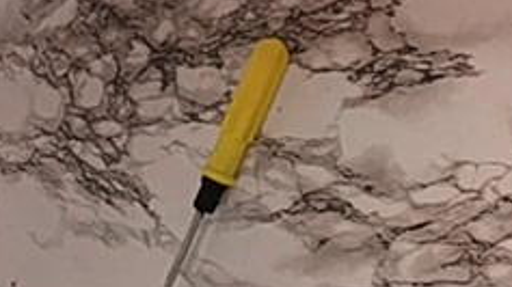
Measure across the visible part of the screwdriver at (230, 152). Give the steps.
Physical span ≈ 14.6 cm
Endpoints: (176, 280), (278, 42)
Span in pixels = sqrt((278 - 176)^2 + (280 - 42)^2) = 259 px
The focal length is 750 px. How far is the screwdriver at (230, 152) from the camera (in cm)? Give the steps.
Distance = focal length * physical span / span in pixels = 750 * 14.6 / 259 = 42.3 cm
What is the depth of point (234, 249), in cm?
39.9
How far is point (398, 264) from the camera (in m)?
0.335
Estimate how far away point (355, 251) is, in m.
0.352
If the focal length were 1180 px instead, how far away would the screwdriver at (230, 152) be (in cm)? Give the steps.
Distance = focal length * physical span / span in pixels = 1180 * 14.6 / 259 = 66.5 cm
